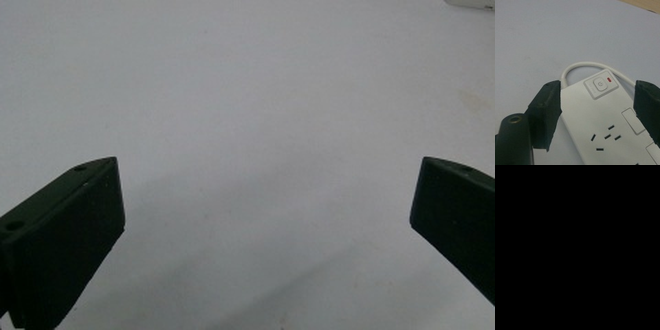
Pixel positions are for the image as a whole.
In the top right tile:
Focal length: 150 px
The camera sees the spot at pixel (613, 7) at a depth of 30.1 centimeters.
In the real scene, the spot at pixel (636, 49) and the power strip at (610, 126) are separated by 14.9 centimeters, point to point.
The spot at pixel (636, 49) sits deeper in the scene than the spot at pixel (659, 131), by 17.7 centimeters.
Going straight from the spot at pixel (495, 130) to the spot at pixel (659, 131) covers 19.1 centimeters.
The z-distance from the camera to the power strip at (610, 126) is 16.6 centimeters.
How much farther the spot at pixel (495, 130) is than the spot at pixel (651, 149) from the camera: 3.9 centimeters.
